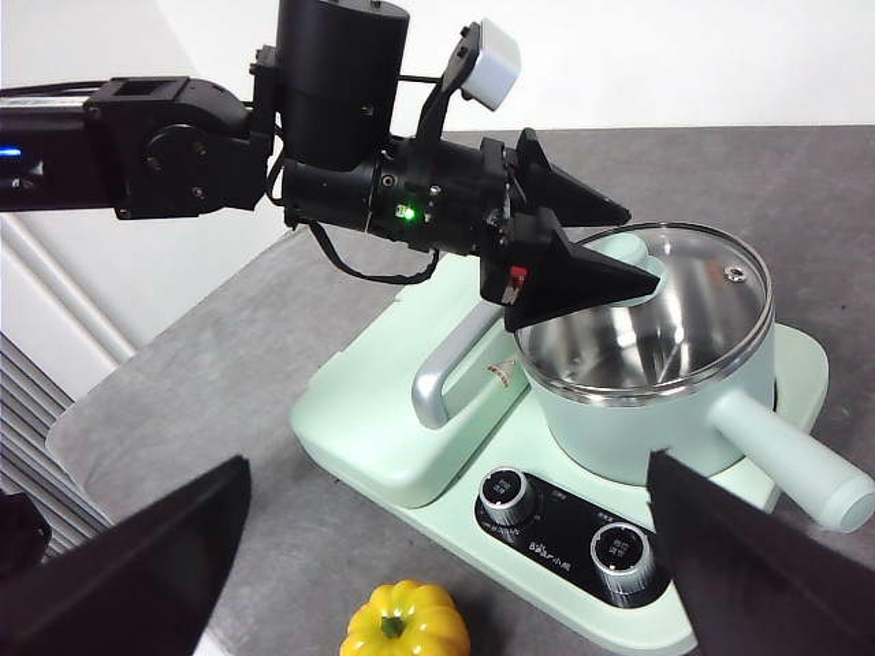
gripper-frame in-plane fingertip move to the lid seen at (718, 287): right: 0.167 m, down: 0.044 m
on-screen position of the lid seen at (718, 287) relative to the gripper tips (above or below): above
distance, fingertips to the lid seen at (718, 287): 0.313 m
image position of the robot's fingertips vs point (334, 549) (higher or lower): higher
